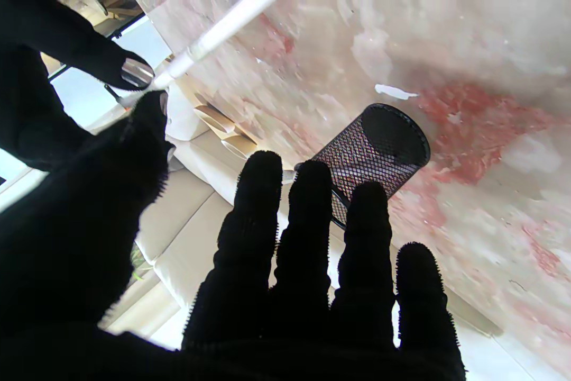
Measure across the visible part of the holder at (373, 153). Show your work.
Actual span ~ 7.8 cm
Edges: (339, 133), (394, 193)
Span in the image = sqrt((394 - 339)**2 + (193 - 133)**2) = 81 px
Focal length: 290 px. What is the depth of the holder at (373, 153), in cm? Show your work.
Depth = focal length * actual span / span in the image = 290 * 7.8 / 81 = 27.9 cm
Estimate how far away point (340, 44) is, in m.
0.255
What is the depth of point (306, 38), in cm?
28.6
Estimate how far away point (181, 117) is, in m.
0.933
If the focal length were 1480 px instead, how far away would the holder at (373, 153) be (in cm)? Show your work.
Depth = focal length * actual span / span in the image = 1480 * 7.8 / 81 = 142.5 cm
